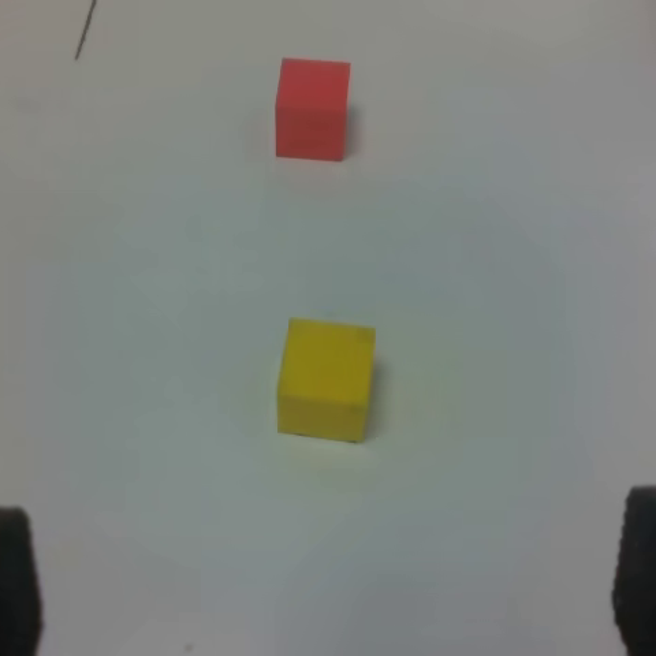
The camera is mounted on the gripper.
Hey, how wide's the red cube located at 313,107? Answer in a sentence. The width across the red cube located at 313,107 works out to 4.0 cm.
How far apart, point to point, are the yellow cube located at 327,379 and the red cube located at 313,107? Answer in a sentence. In the real scene, the yellow cube located at 327,379 and the red cube located at 313,107 are separated by 18.1 cm, point to point.
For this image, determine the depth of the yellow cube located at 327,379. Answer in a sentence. In camera coordinates, the yellow cube located at 327,379 has a depth of 36.1 cm.
